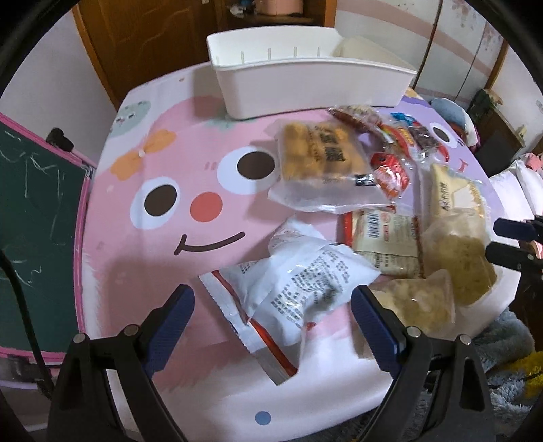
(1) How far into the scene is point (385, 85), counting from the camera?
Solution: 8.8 inches.
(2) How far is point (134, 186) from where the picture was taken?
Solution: 8.5 inches.
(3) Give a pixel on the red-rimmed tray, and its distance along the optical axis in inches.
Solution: Can't see any red-rimmed tray.
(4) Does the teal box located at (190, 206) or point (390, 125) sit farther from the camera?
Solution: Can't see any teal box.
